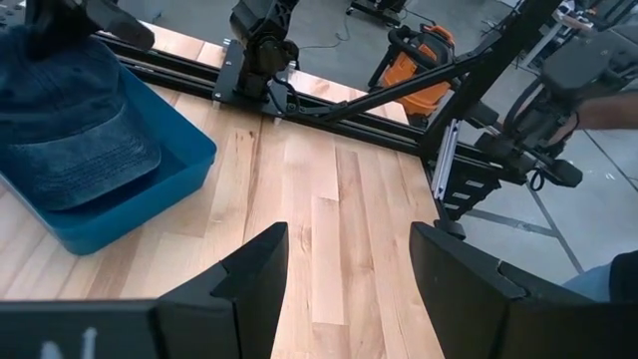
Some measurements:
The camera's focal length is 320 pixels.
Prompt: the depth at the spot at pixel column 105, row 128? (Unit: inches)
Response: 13.9 in.

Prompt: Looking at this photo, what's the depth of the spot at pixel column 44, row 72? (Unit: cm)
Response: 33.2 cm.

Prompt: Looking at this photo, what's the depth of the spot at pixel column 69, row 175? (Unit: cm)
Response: 33.4 cm.

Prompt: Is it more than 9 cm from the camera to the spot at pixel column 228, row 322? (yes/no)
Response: No.

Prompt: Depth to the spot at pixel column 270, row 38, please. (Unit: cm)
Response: 47.2 cm.

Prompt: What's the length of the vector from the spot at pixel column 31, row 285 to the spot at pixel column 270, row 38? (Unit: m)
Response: 0.405 m.

